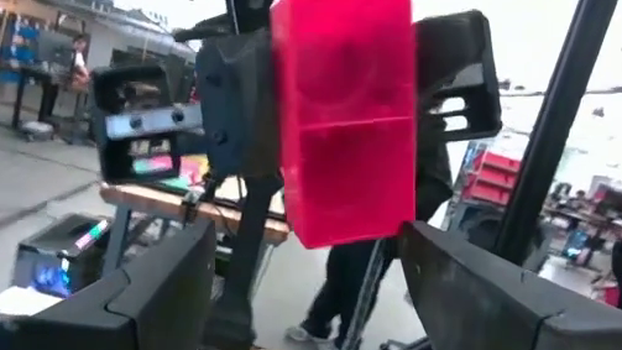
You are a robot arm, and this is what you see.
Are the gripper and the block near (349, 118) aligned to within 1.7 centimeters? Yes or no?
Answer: No.
